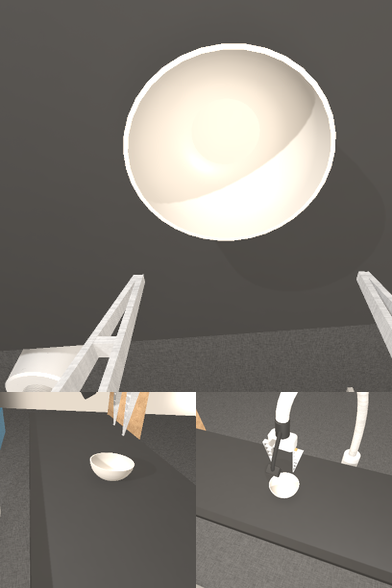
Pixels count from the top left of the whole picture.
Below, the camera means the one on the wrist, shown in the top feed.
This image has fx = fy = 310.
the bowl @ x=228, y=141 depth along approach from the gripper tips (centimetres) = 15
